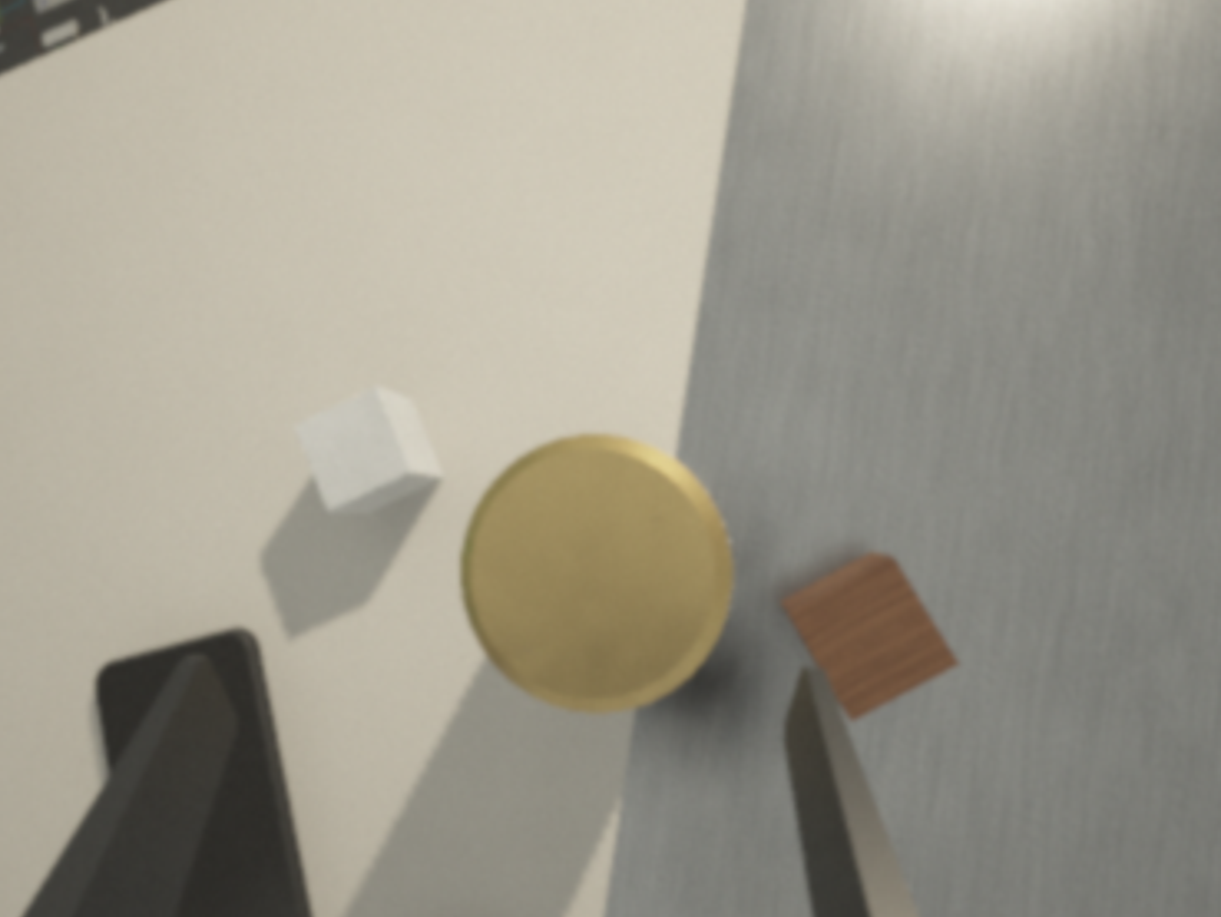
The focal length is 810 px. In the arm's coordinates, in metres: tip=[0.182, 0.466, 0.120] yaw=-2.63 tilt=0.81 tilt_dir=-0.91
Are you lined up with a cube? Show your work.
Cube: at (868, 633)
Where the gripper would land if lowered straight down: (598, 617)
Offset right in the picture ≈ 0.076 m
Offset up in the picture ≈ -0.013 m
Picture right, in the arm's axes = (cos(yaw), sin(yaw)) = (cos(-2.63), sin(-2.63)) = (-0.872, -0.490)
Picture up, in the arm's axes = (-sin(yaw), cos(yaw)) = (0.490, -0.872)
Move = offset right * picture right + offset up * picture up = 0.076 * (-0.872, -0.490) + (-0.013) * (0.490, -0.872) = (-0.073, -0.026) m
Target = tip + move = (0.182, 0.466) + (-0.073, -0.026) = (0.109, 0.440) m
Length of the move = sqrt((-0.073)^2 + (-0.026)^2) = 0.077 m
Lined up (within 0.02 m)? 0.077 >= 0.02, so no
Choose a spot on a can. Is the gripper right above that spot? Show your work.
Can: at (597, 574)
Where the gripper would land if lowered straight down: (598, 617)
Offset right in the picture ≈ 0.000 m
Offset up in the picture ≈ 0.010 m
Picture right, in the arm's axes = (cos(yaw), sin(yaw)) = (cos(-2.63), sin(-2.63)) = (-0.872, -0.490)
Picture up, in the arm's axes = (-sin(yaw), cos(yaw)) = (0.490, -0.872)
Move = offset right * picture right + offset up * picture up = 0.000 * (-0.872, -0.490) + 0.010 * (0.490, -0.872) = (0.005, -0.009) m
Target = tip + move = (0.182, 0.466) + (0.005, -0.009) = (0.187, 0.457) m
Length of the move = sqrt(0.005^2 + (-0.009)^2) = 0.010 m
Lined up (within 0.02 m)? 0.010 < 0.02, so yes
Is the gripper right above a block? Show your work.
Block: at (368, 451)
Where the gripper would land if lowered straight down: (598, 617)
Offset right in the picture ≈ -0.097 m
Offset up in the picture ≈ 0.045 m
Picture right, in the arm's axes = (cos(yaw), sin(yaw)) = (cos(-2.63), sin(-2.63)) = (-0.872, -0.490)
Picture up, in the arm's axes = (-sin(yaw), cos(yaw)) = (0.490, -0.872)
Move = offset right * picture right + offset up * picture up = -0.097 * (-0.872, -0.490) + 0.045 * (0.490, -0.872) = (0.107, 0.008) m
Target = tip + move = (0.182, 0.466) + (0.107, 0.008) = (0.289, 0.474) m
Length of the move = sqrt(0.107^2 + 0.008^2) = 0.107 m
Lined up (within 0.02 m)? 0.107 >= 0.02, so no
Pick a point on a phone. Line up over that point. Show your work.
Phone: at (243, 859)
Where the gripper would land if lowered straight down: (598, 617)
Offset right in the picture ≈ -0.151 m
Offset up in the picture ≈ -0.108 m
Picture right, in the arm's axes = (cos(yaw), sin(yaw)) = (cos(-2.63), sin(-2.63)) = (-0.872, -0.490)
Picture up, in the arm's axes = (-sin(yaw), cos(yaw)) = (0.490, -0.872)
Move = offset right * picture right + offset up * picture up = -0.151 * (-0.872, -0.490) + (-0.108) * (0.490, -0.872) = (0.079, 0.168) m
Target = tip + move = (0.182, 0.466) + (0.079, 0.168) = (0.261, 0.634) m
Length of the move = sqrt(0.079^2 + 0.168^2) = 0.186 m
Already lined up (within 0.02 m)? 0.186 >= 0.02, so no
